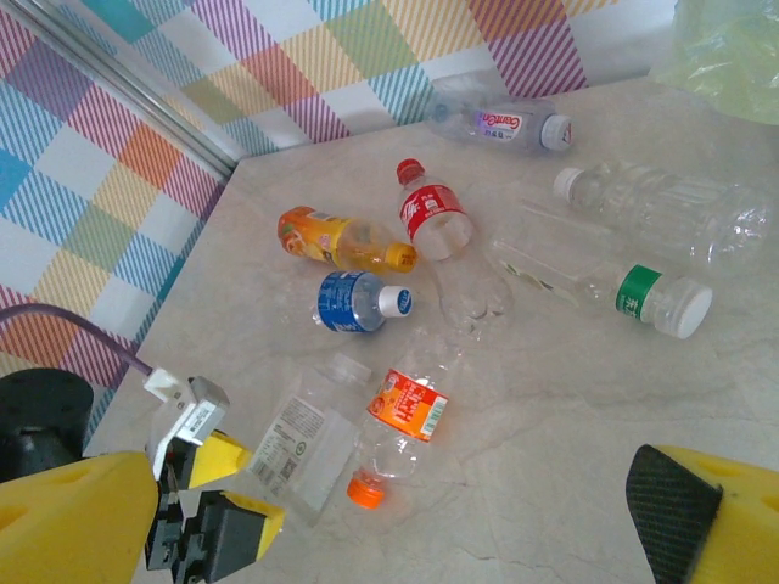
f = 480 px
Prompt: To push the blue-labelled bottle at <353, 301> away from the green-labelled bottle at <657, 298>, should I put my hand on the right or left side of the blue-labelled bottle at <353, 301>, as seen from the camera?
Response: right

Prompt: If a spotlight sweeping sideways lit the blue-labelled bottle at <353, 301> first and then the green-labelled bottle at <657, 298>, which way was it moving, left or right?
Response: right

